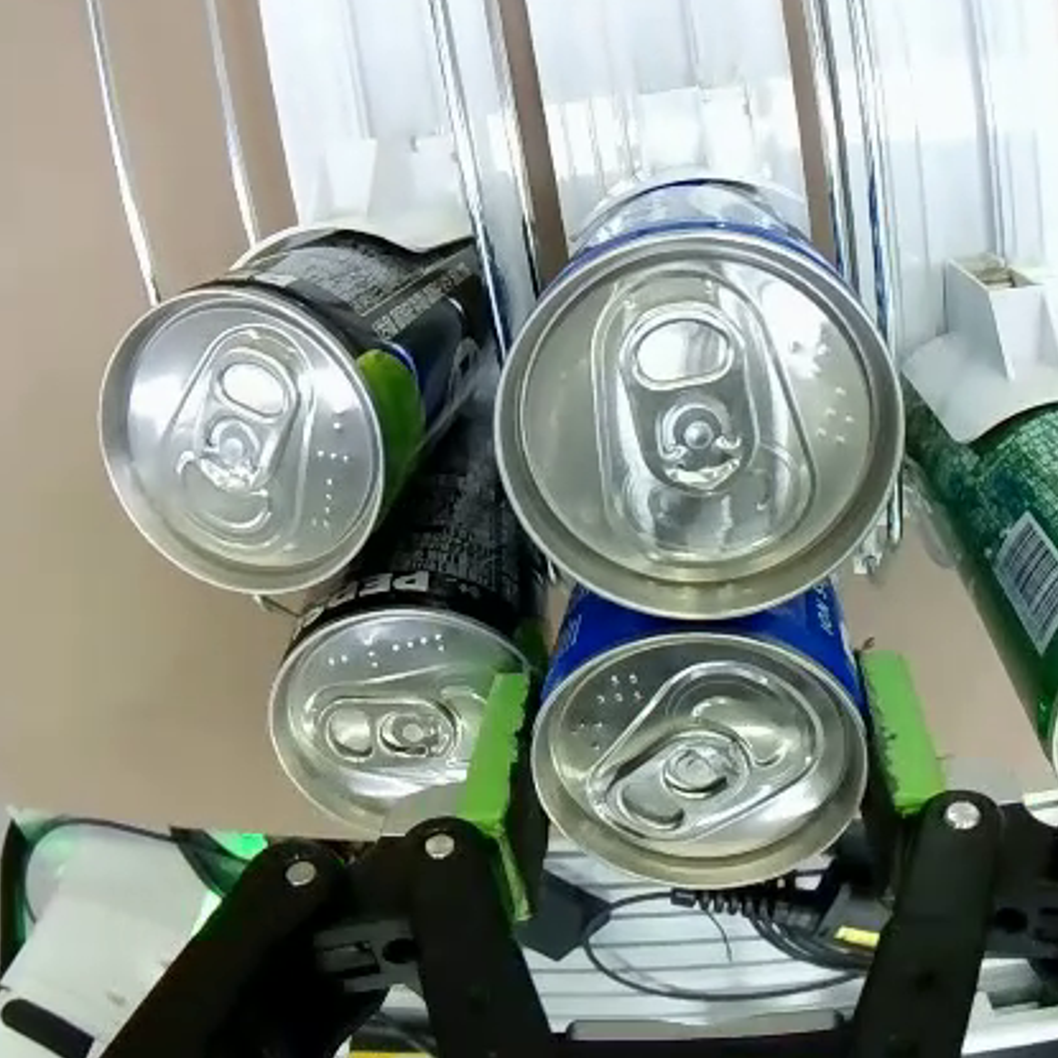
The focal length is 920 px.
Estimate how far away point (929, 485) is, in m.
0.211
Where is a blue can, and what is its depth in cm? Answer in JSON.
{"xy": [699, 745], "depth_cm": 12.6}
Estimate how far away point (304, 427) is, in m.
0.135
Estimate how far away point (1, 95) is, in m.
0.236
